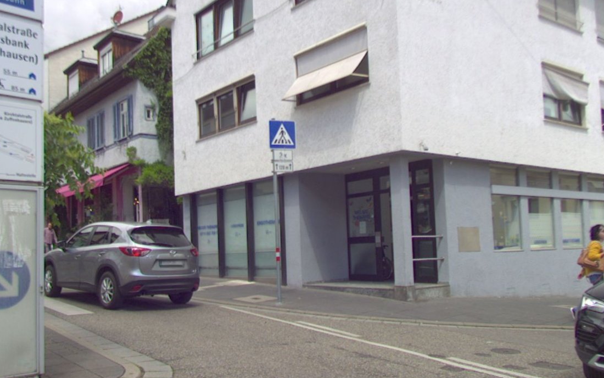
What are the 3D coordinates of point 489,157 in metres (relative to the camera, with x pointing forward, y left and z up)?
(13.46, -4.37, 0.69)

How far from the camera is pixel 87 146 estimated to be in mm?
6355

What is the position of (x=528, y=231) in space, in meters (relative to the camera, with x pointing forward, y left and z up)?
(14.22, -5.57, -1.03)

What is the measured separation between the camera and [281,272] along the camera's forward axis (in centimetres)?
1372

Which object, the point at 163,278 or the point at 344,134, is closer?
the point at 163,278

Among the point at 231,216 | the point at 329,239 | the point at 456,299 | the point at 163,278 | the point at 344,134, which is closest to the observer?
the point at 163,278

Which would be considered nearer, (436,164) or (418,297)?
(418,297)

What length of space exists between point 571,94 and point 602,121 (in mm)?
1337

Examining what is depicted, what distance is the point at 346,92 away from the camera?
12.2 metres

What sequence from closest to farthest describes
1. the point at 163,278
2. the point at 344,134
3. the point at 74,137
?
the point at 74,137, the point at 163,278, the point at 344,134

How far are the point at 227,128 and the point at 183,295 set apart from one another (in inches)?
234

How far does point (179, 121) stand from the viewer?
1733cm

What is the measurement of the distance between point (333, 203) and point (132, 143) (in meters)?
9.40

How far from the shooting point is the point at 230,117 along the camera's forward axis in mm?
15649

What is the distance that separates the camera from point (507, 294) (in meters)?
12.5

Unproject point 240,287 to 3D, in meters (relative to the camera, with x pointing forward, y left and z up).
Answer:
(13.01, 1.49, -2.29)

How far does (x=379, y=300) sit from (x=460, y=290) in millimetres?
2472

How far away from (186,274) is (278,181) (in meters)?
4.76

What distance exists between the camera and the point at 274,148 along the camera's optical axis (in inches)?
544

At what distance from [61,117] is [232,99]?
30.4 feet

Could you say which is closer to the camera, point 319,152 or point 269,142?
point 269,142

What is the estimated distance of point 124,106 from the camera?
20823 millimetres

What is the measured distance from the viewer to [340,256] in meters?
14.4
